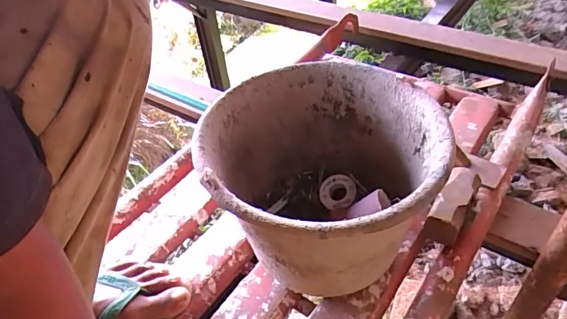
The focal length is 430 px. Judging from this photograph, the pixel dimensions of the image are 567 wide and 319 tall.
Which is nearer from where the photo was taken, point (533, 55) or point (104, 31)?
point (104, 31)

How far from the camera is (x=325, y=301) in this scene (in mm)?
536

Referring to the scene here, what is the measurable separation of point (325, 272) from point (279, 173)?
20.2 centimetres

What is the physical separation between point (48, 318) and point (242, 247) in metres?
0.327

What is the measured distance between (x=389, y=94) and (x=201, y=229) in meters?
0.354

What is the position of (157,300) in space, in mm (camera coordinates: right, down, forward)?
(-153, 171, 521)

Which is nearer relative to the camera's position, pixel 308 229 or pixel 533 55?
pixel 308 229

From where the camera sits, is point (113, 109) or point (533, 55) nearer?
point (113, 109)

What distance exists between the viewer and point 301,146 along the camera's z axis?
2.106ft

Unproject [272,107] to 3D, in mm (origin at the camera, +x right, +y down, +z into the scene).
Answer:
(-16, -73, 599)

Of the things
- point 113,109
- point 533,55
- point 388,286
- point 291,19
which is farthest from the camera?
point 291,19

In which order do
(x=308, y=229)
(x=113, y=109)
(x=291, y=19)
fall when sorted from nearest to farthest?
(x=113, y=109) → (x=308, y=229) → (x=291, y=19)

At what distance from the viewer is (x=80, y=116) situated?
307 mm

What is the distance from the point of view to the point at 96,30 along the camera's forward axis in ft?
0.939

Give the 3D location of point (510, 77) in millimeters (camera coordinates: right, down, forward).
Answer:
(544, -197, 1029)

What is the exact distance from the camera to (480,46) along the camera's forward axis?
1.088m

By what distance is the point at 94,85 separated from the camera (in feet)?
0.990

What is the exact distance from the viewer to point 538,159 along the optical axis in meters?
2.141

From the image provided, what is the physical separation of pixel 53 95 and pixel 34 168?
0.050 m

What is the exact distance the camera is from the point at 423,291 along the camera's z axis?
1.785ft

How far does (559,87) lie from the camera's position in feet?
3.110

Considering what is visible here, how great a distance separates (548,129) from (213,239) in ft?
7.797

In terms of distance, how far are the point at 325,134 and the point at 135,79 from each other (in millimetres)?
346
